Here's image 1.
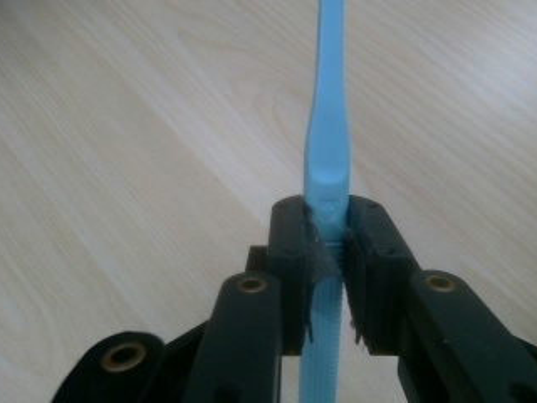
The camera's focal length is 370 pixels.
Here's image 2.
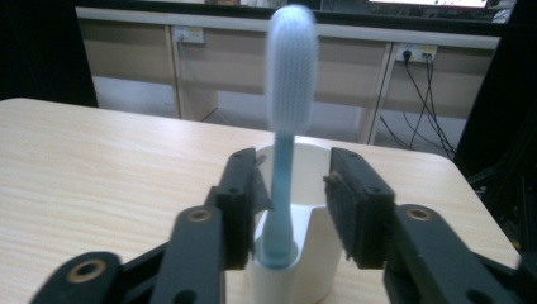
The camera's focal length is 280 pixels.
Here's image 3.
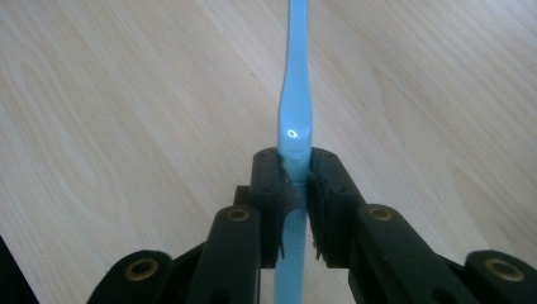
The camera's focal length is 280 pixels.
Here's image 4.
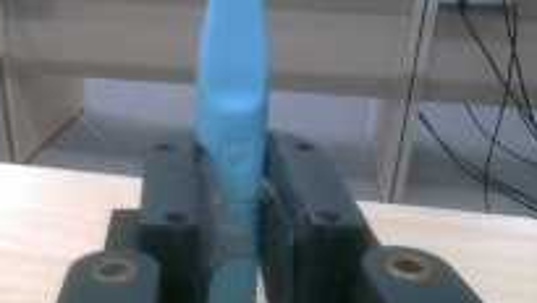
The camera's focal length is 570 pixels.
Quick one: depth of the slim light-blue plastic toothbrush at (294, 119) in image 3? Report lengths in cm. 9.4cm
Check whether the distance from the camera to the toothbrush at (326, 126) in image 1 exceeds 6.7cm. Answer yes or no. yes
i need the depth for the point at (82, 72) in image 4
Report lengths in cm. 155.5cm
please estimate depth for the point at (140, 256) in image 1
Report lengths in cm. 19.7cm
